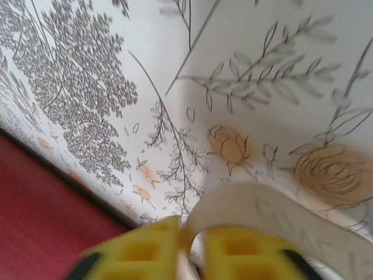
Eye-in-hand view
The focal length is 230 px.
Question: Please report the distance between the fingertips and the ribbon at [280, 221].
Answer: My estimate: 3.5 centimetres.

